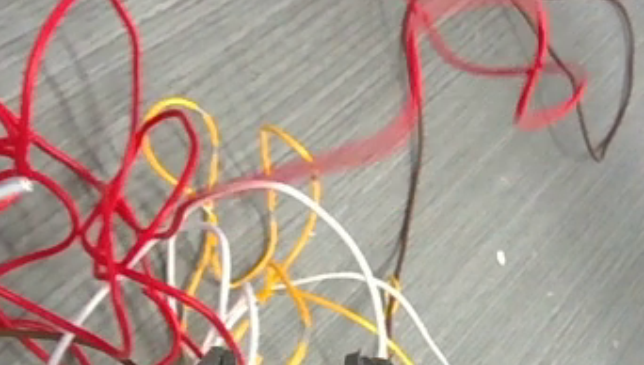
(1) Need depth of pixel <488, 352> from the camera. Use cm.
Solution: The camera is separated from pixel <488, 352> by 31.1cm.
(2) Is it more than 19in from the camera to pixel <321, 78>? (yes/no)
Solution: No
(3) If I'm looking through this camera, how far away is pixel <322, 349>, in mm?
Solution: Relative to the camera, pixel <322, 349> sits at a depth of 257mm.
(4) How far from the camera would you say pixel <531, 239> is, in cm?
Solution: Relative to the camera, pixel <531, 239> sits at a depth of 33.0cm.
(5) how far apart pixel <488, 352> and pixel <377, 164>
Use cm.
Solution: The segment joining pixel <488, 352> and pixel <377, 164> has a length of 9.3cm.
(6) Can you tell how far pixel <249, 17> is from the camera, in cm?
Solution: The distance between the lens and pixel <249, 17> is 24.1cm.
